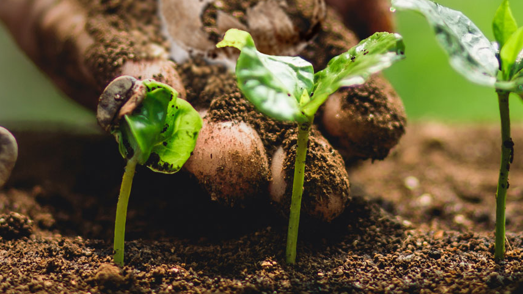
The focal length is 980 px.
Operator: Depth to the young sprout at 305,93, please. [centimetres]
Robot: The distance between the lens and the young sprout at 305,93 is 19.4 cm.
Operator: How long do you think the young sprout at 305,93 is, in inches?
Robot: The longest measurement of the young sprout at 305,93 is around 1.9 in.
